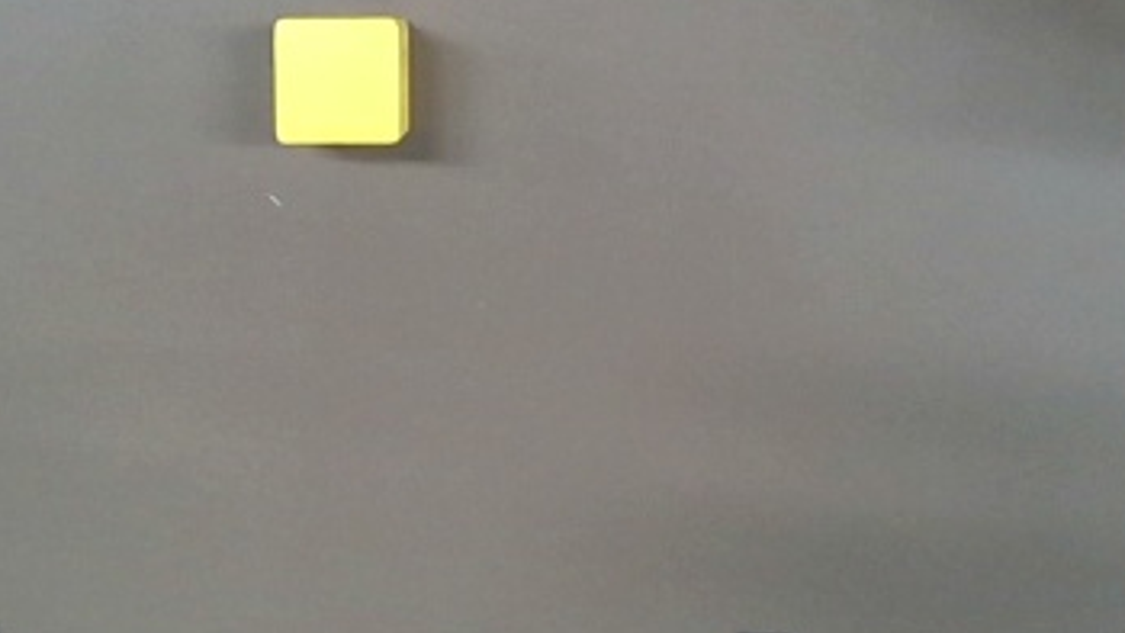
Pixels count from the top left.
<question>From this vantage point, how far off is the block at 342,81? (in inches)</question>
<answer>19.2 in</answer>
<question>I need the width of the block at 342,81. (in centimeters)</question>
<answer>5.4 cm</answer>
